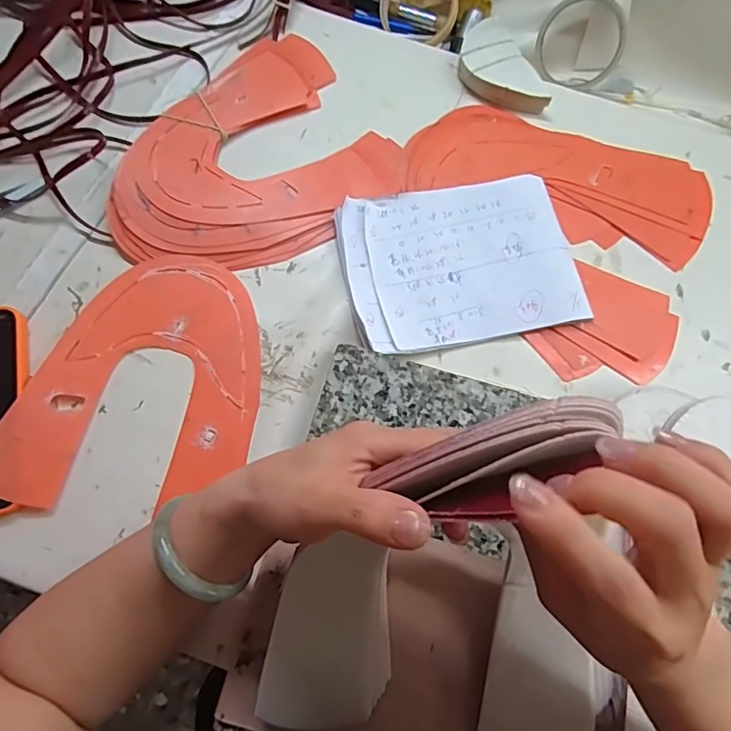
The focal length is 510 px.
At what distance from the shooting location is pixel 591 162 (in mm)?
497

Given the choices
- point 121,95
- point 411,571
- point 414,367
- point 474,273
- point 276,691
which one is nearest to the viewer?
point 276,691

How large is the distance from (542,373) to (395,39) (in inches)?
15.59

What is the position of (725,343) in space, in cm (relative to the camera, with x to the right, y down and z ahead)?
(31.9, -2.0, 45.2)

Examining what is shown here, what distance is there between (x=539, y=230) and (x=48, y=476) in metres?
0.457

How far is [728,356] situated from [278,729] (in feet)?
1.520

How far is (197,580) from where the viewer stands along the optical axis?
0.286 metres

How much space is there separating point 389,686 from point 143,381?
29.5 centimetres

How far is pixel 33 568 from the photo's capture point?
1.240 feet

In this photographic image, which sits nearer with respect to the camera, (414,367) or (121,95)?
(414,367)

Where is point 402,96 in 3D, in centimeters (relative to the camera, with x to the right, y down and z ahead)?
(3.8, -27.3, 51.6)

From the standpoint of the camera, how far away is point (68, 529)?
0.386 m

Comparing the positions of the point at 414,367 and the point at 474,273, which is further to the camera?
the point at 474,273

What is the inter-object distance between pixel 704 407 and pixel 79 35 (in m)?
0.660

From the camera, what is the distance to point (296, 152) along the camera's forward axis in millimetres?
493

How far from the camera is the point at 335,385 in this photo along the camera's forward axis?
40.1 cm

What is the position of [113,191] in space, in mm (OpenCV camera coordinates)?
(-224, -155, 453)

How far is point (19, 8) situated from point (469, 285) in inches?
22.29

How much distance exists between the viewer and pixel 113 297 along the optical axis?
0.439 meters

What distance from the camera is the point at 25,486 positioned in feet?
1.269

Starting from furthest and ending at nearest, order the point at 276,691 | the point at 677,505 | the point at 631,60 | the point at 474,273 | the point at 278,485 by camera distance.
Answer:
the point at 631,60, the point at 474,273, the point at 276,691, the point at 278,485, the point at 677,505

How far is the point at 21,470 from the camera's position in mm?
388

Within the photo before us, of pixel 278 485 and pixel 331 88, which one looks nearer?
pixel 278 485
